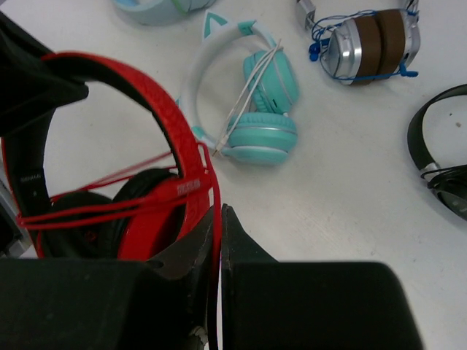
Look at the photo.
[request] If the image is cropped to the columns between its left edge and the black headphones at pixel [446, 181]'s center, is the red ear cup at pixel [149, 237]'s center inside the crop?
[reply] yes
[request] Interpolating halfway from the black headphones at pixel [446, 181] toward the red ear cup at pixel [149, 237], is the new point to the left or right of where you started?
[reply] left
[request] Stretching a string straight from the camera to each, which of the red ear cup at pixel [149, 237] or the headband at pixel [422, 158] needs less string?
[reply] the red ear cup
[request] Suppose a depth sensor's output is colored so far things are bright and near things are dark. Which of the headband at pixel [422, 158] or the red ear cup at pixel [149, 237] shows up brighter?
[reply] the headband
[request] If a banner gradually covered the image from the top down, which of the red ear cup at pixel [149, 237] or the black headphones at pixel [446, 181] would be hidden first?
[reply] the black headphones
[request] Suppose the left side of the image were blacked out. Would the headband at pixel [422, 158] be hidden?
[reply] no
